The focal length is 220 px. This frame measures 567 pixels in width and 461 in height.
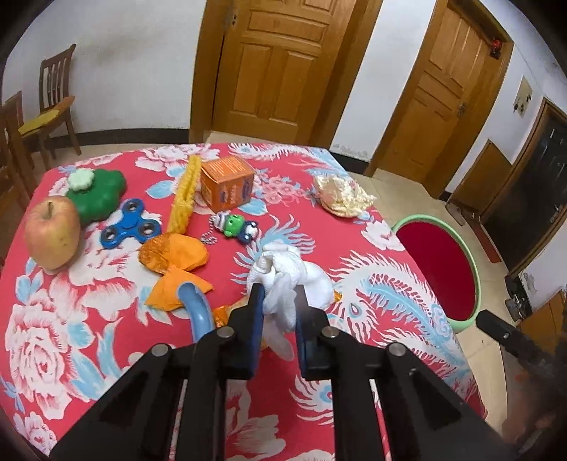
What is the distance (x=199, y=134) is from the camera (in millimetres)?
1351

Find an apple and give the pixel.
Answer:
(53, 234)

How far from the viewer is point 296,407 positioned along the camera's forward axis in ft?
0.409

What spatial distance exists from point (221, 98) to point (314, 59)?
0.732 metres

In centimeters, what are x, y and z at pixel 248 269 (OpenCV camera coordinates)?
(-3.0, 3.2, 19.9)

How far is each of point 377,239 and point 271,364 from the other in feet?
0.670

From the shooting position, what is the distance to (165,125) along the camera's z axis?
1.215 metres

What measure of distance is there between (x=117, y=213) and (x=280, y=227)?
0.635 ft

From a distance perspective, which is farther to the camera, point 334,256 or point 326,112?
point 326,112

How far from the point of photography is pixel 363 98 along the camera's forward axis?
3.746 feet

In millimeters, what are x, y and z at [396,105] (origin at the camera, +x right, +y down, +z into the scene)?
(793, -889, 1157)

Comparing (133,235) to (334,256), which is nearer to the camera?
(133,235)

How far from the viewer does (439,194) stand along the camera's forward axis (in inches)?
68.23

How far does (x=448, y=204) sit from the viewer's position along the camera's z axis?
1.765m

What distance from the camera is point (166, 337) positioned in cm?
14.0

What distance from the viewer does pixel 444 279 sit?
1.300 ft

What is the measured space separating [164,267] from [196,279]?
0.030 meters

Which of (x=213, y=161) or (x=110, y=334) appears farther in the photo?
(x=213, y=161)
